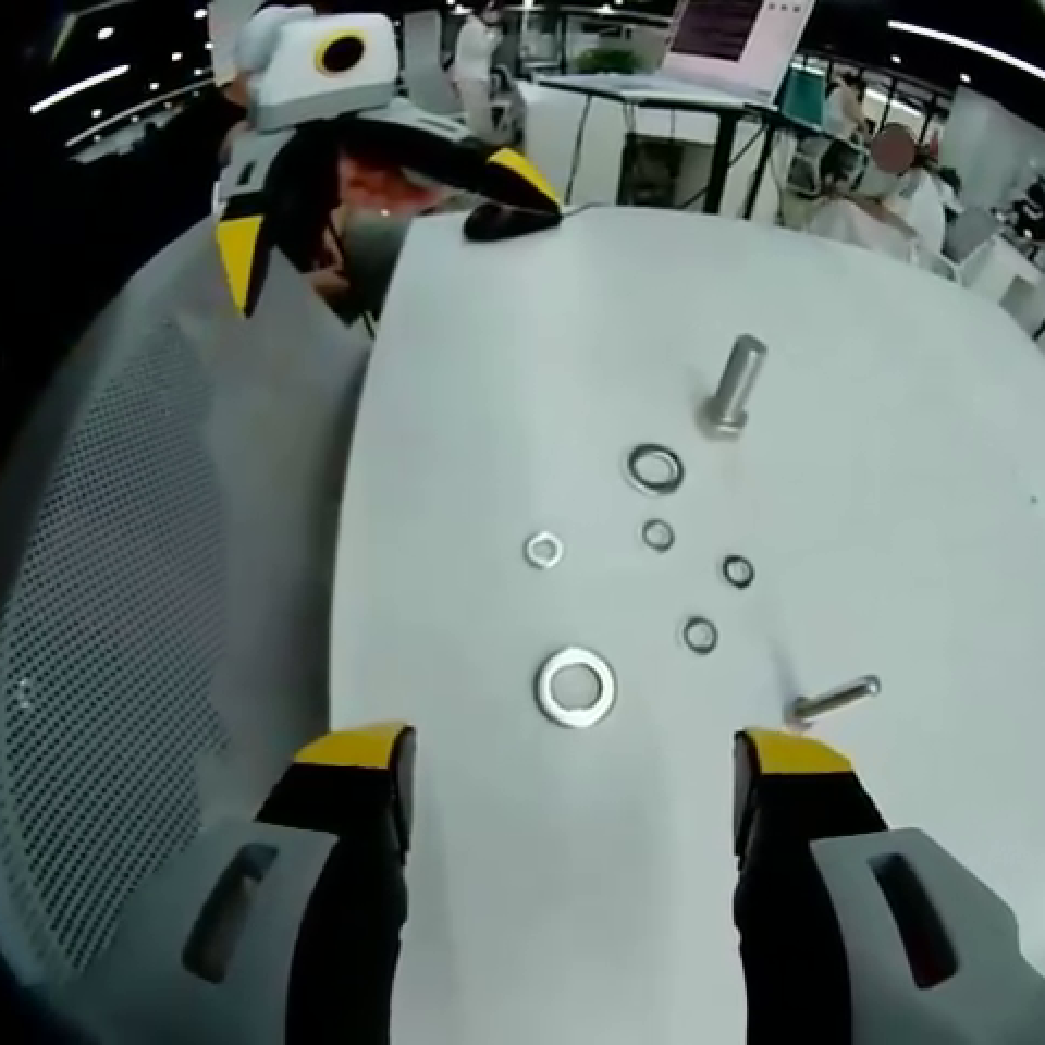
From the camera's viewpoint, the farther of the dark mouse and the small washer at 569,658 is the dark mouse.
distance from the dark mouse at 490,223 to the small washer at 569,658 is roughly 43 cm
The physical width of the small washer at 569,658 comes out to 4 cm.
